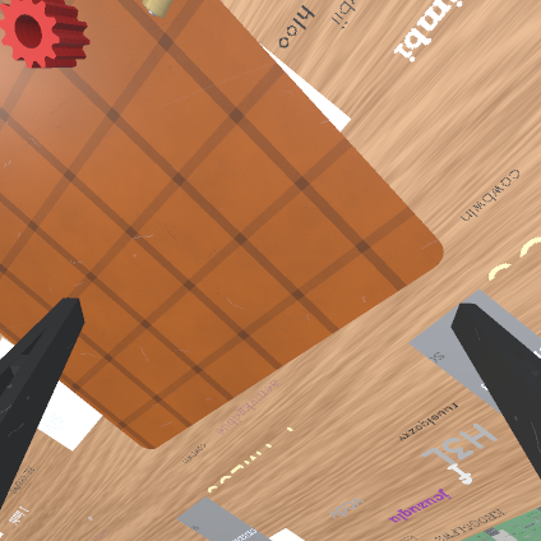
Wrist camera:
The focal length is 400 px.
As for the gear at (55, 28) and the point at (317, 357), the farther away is the point at (317, 357).
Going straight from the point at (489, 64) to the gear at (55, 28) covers 7.2 inches.
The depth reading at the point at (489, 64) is 6.5 inches.
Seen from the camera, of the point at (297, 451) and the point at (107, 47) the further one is the point at (297, 451).
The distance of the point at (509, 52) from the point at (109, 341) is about 10.7 inches.
